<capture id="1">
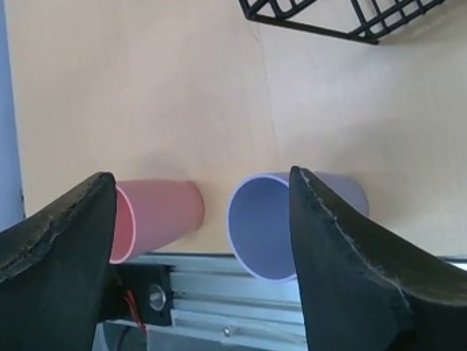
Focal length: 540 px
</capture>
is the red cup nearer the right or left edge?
Left.
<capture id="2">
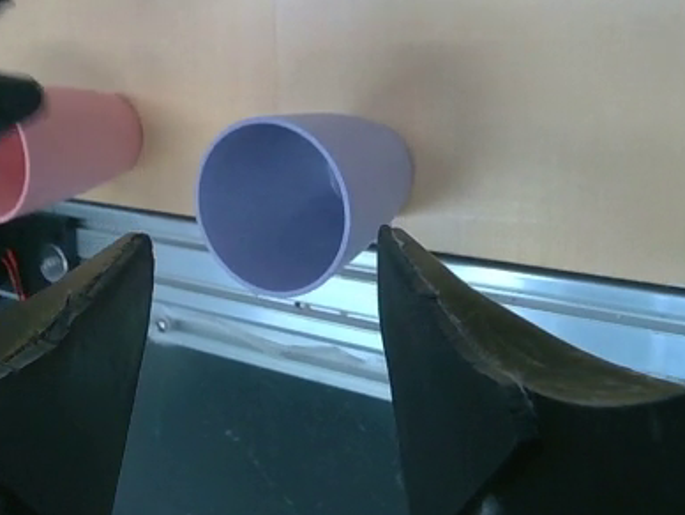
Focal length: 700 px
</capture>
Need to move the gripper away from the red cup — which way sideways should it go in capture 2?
Right.
